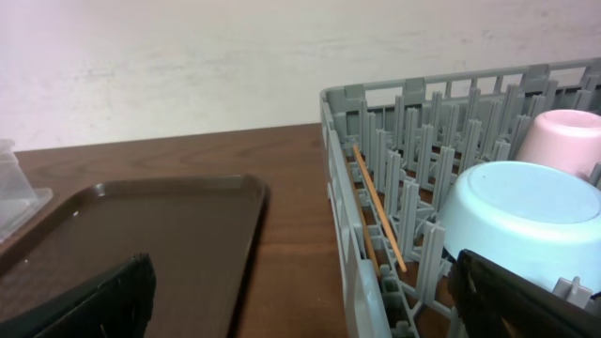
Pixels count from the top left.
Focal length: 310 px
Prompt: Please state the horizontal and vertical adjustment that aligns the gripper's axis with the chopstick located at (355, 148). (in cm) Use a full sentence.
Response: To line the gripper up with the chopstick located at (355, 148) in its own frame, it should move 8.7 cm right and 9.9 cm down.

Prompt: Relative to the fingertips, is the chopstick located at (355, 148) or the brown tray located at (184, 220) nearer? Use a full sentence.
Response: Given the chopstick located at (355, 148) and the brown tray, the closer one to the gripper is the brown tray.

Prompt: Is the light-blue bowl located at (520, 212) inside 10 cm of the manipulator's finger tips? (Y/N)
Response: N

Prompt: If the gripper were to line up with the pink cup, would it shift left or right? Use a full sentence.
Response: The pink cup is positioned to the gripper's right.

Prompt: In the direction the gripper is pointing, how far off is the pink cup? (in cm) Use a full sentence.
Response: To be level with the pink cup, the gripper must still advance 18.6 cm.

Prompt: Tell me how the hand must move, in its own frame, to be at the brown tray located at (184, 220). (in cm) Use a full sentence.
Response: In the end effector's own frame, reaching the brown tray located at (184, 220) takes a move of 14.9 cm left, 15.5 cm down and 25.8 cm forward.

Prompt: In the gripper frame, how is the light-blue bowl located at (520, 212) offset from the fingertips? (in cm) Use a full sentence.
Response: The TCP reaches the light-blue bowl located at (520, 212) after a tool-frame translation of 15.1 cm right, 4.2 cm down and 10.4 cm forward.

